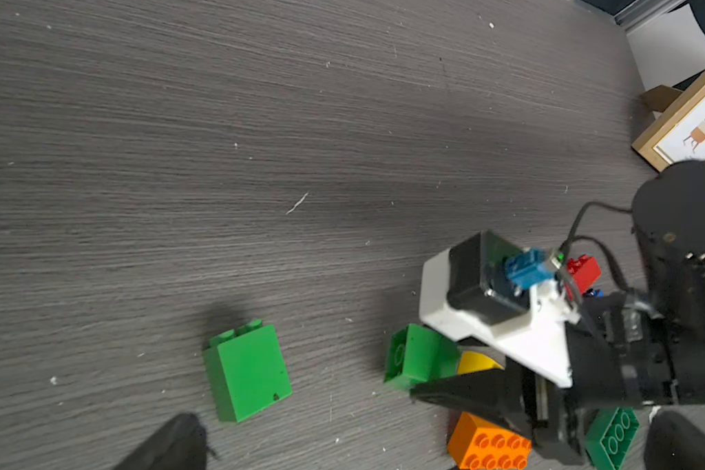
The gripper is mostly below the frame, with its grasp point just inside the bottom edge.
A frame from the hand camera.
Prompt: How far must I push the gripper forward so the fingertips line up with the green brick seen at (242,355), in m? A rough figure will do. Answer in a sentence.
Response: The forward distance from the fingertips along the tool axis to the green brick seen at (242,355) is 0.12m.

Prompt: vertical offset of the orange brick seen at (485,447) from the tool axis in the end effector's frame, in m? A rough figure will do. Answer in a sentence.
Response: The up/down move of the end effector in its own frame that lines it up with the orange brick seen at (485,447) is 0.21m down.

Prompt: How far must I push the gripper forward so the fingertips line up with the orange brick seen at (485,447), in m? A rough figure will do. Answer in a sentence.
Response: The forward distance from the fingertips along the tool axis to the orange brick seen at (485,447) is 0.15m.

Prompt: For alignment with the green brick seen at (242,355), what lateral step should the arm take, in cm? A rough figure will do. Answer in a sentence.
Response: Lining my fingers up with the green brick seen at (242,355) takes a sideways move of 9cm left.

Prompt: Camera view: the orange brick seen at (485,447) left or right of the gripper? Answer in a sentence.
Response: The side of the gripper that the orange brick seen at (485,447) is on is the right.

